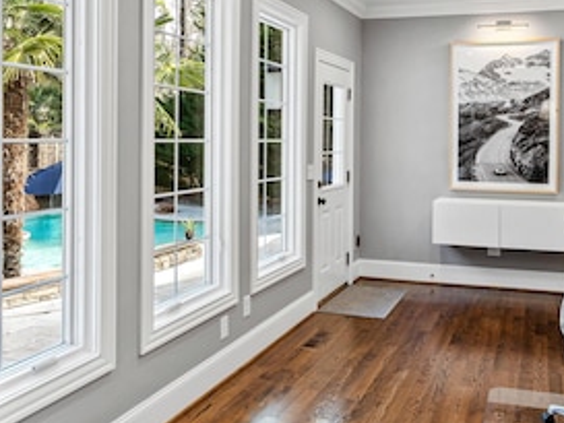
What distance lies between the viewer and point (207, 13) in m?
3.29

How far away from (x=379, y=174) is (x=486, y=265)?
133 cm

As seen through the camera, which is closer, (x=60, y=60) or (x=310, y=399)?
(x=60, y=60)

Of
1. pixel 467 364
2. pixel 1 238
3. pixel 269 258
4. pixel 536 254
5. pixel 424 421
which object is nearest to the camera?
pixel 1 238

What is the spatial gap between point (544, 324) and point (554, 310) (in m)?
0.41

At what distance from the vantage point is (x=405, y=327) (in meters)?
4.31

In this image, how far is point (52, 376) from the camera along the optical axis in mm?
2403

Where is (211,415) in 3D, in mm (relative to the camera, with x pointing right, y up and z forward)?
(-304, -969, 3085)

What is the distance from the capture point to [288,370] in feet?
11.8

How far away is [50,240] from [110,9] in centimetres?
95

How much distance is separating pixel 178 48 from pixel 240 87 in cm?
48

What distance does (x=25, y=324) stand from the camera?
2473 mm

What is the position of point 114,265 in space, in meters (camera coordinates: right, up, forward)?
(-0.66, -0.20, 2.63)

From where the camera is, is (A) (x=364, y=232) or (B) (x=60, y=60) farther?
(A) (x=364, y=232)

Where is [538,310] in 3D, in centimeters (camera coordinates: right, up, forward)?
(208, -80, 457)

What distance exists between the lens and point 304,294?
4575 mm

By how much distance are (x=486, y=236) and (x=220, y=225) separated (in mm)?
2661

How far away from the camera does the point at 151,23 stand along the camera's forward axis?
8.80 ft

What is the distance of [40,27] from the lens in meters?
2.36

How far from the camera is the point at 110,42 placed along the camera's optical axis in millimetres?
2473

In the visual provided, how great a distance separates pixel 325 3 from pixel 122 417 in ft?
10.9

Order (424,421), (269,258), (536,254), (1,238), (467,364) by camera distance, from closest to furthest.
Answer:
(1,238) → (424,421) → (467,364) → (269,258) → (536,254)

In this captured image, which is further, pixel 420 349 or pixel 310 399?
pixel 420 349
